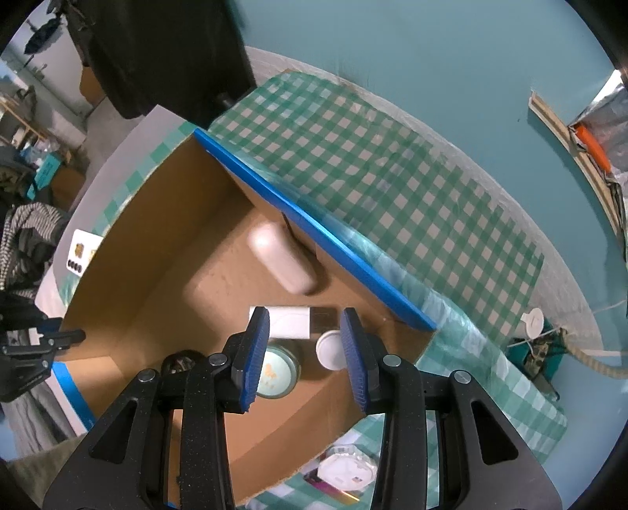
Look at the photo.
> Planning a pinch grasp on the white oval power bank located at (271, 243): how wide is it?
0.034 m
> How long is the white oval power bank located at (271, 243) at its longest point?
0.080 m
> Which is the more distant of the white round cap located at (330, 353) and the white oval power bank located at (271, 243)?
The white oval power bank
